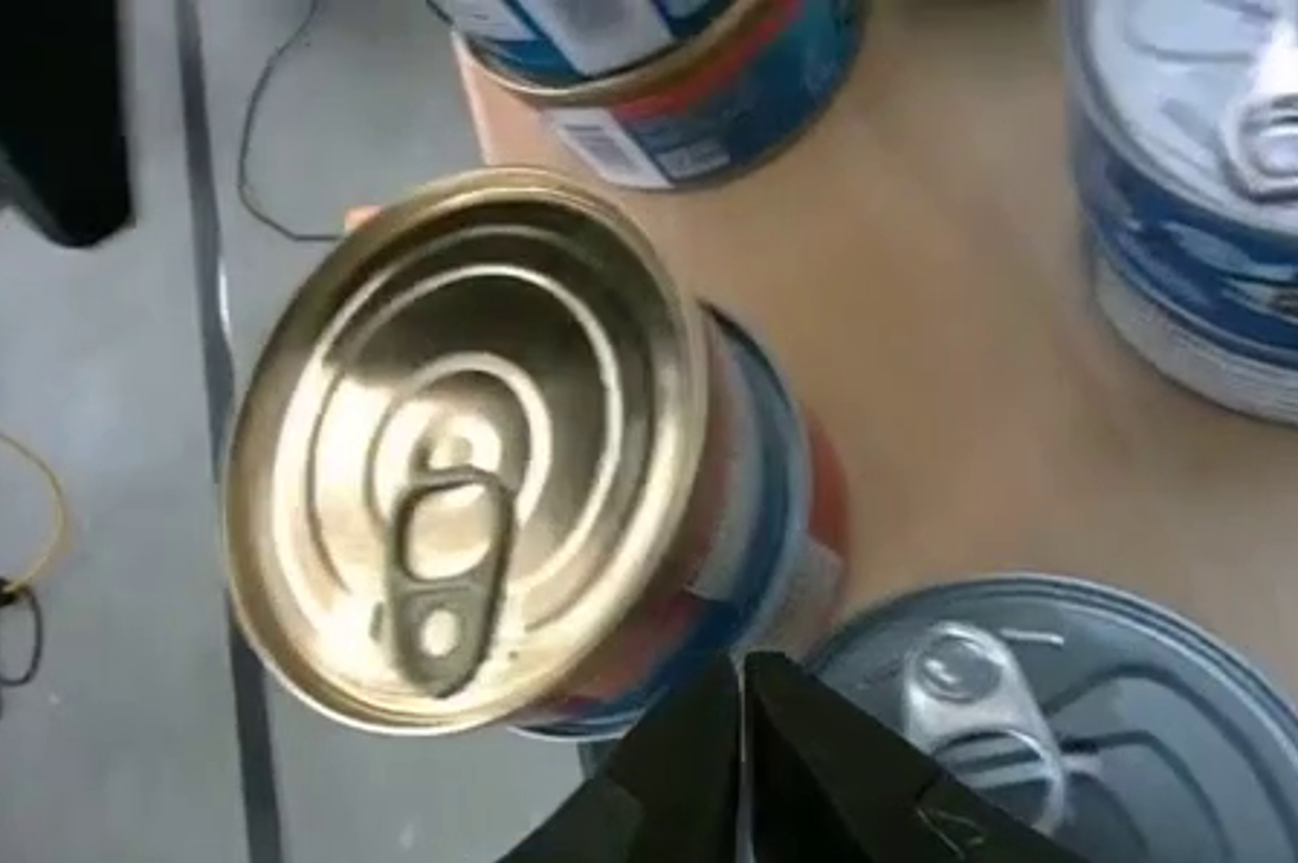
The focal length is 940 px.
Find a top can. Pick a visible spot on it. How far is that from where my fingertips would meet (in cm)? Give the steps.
Where the fingertips would meet: pixel (741, 691), depth: about 11.0 cm
Top can: pixel (467, 435), depth: about 13.2 cm
Ahead = object depth - fingertip depth = 13.2 - 11.0 = 2.2 cm
Right of the fingertips: about -3.6 cm
Down from the fingertips: about -3.2 cm
Distance = sqrt(ahead^2 + right^2 + down^2) = sqrt(2.2^2 + (-3.6)^2 + (-3.2)^2) = 5.3 cm
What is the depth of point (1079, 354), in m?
0.170
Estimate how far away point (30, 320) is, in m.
2.004
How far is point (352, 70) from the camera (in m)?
1.764
